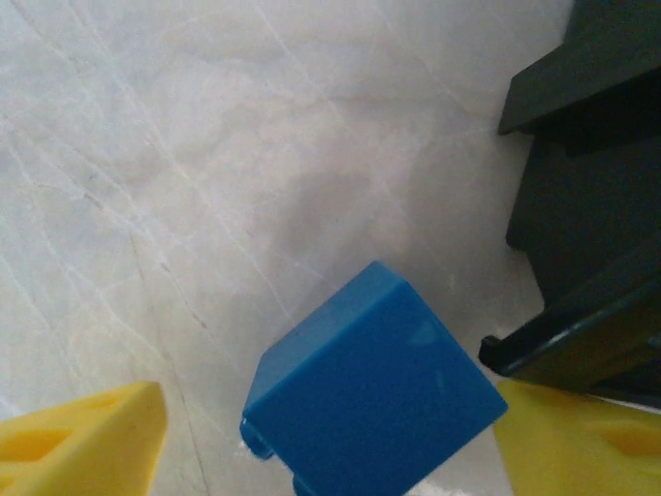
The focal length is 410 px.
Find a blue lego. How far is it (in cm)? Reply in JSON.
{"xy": [372, 393], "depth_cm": 7.1}
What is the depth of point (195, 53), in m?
0.097
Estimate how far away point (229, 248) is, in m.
0.101
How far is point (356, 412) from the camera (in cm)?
7.2
